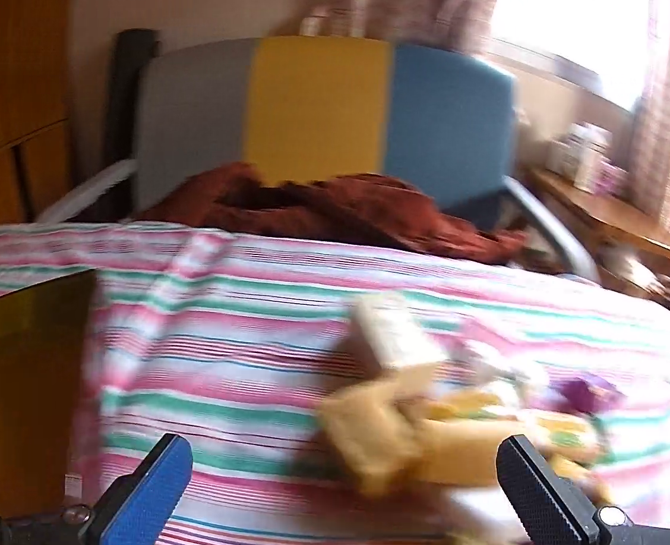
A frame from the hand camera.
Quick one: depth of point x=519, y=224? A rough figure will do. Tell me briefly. Somewhere near 128cm.
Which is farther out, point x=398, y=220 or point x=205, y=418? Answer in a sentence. Point x=398, y=220 is further.
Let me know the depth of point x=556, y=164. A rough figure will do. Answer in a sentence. That's 118cm.
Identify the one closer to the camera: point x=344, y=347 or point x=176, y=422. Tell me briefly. Going with point x=176, y=422.
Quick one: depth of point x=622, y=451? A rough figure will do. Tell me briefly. Close to 24cm.
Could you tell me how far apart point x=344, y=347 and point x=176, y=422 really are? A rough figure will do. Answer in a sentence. It comes to 17cm.
